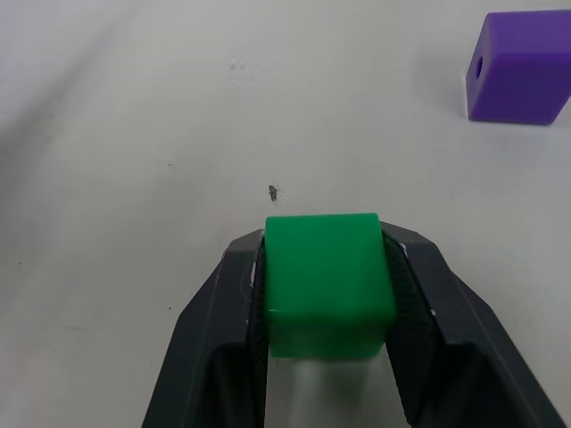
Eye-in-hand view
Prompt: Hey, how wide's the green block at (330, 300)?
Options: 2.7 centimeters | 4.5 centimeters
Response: 2.7 centimeters

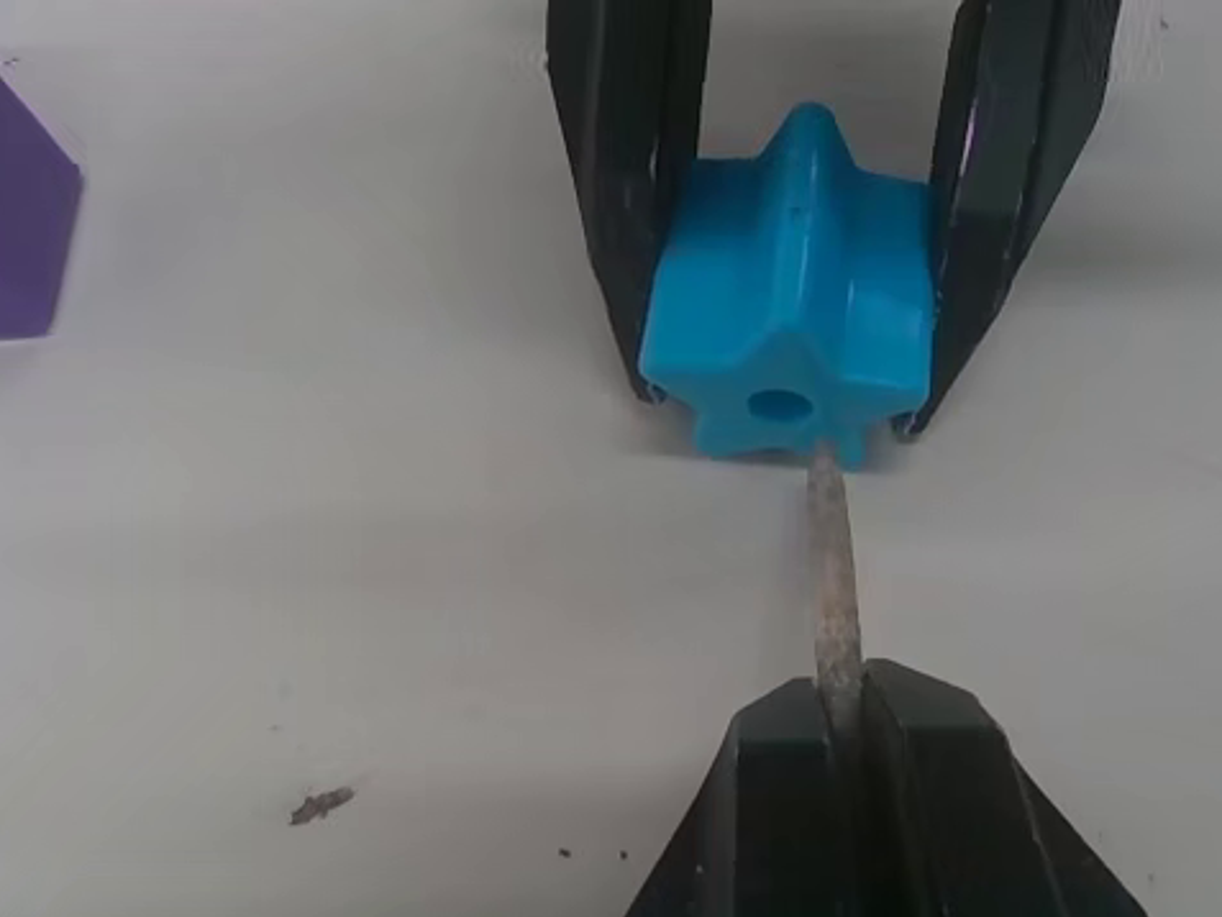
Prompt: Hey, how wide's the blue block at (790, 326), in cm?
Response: 3.1 centimeters

